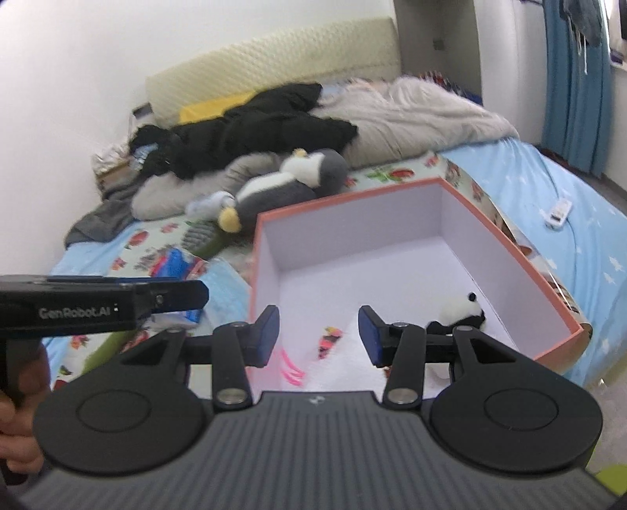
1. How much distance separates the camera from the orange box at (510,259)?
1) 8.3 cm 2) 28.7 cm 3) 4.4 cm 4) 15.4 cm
2
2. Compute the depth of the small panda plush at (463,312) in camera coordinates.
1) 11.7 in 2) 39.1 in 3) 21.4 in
1
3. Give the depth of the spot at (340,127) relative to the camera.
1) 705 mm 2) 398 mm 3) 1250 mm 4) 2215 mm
1
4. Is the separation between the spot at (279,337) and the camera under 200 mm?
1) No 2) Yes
1
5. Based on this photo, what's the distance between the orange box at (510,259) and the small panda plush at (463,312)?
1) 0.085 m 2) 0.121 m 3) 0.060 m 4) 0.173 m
1
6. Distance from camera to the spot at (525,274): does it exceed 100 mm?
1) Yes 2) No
1
